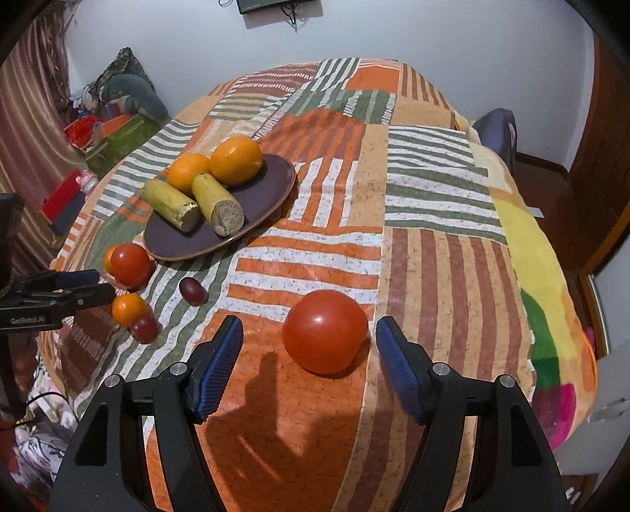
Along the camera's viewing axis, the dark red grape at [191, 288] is 18.0 cm out.
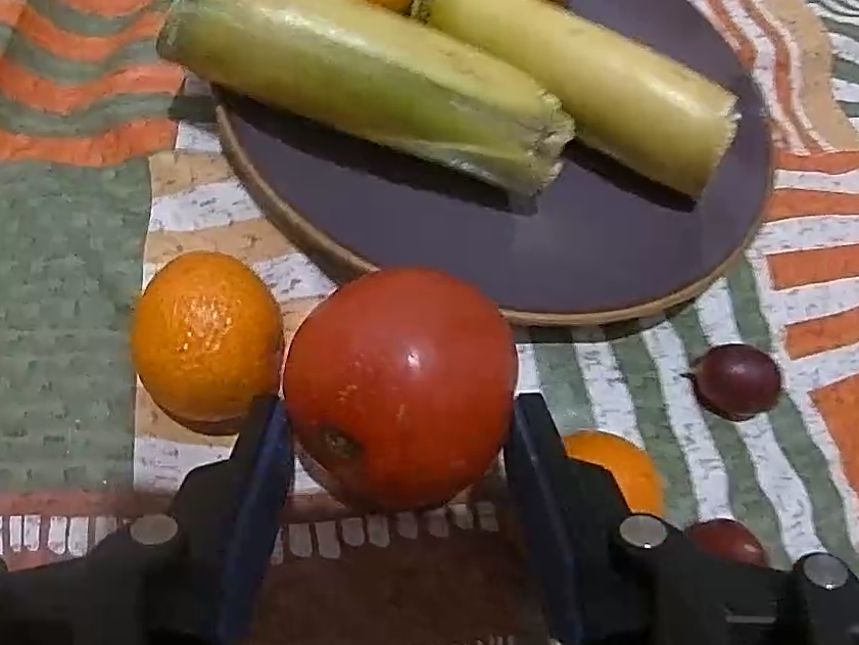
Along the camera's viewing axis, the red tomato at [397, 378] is 10.1 cm out.
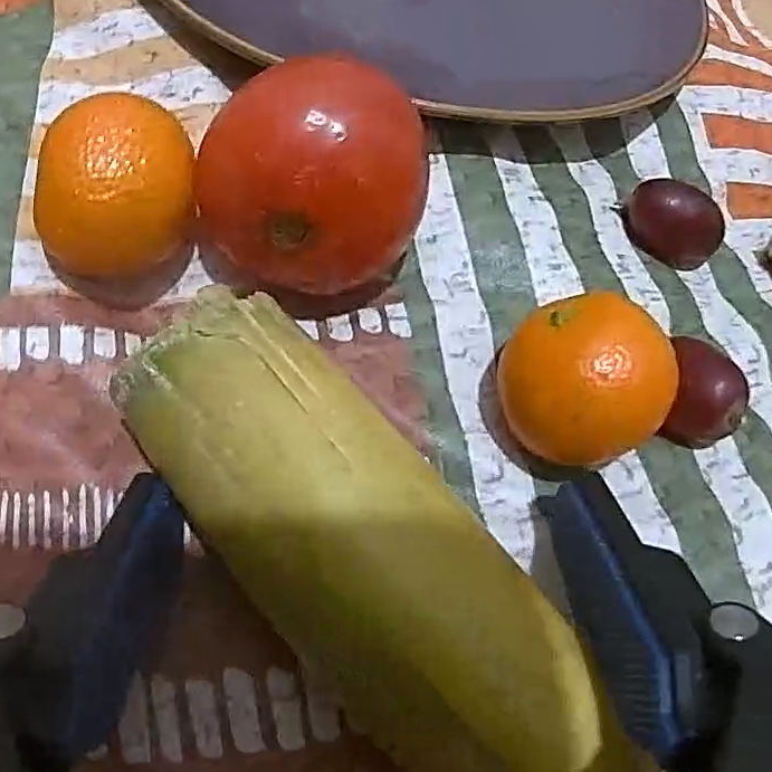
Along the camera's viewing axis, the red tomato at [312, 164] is 11.5 cm out.
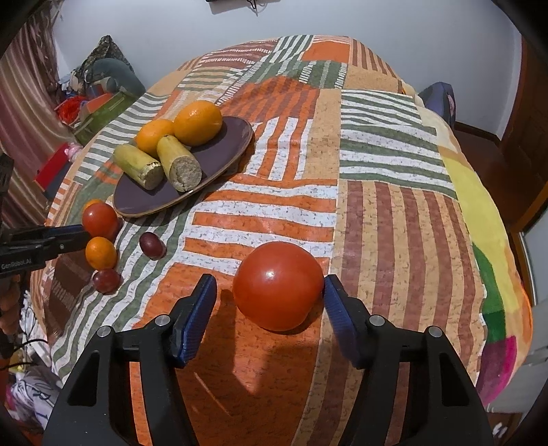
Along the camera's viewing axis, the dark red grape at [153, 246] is 15.6 cm out.
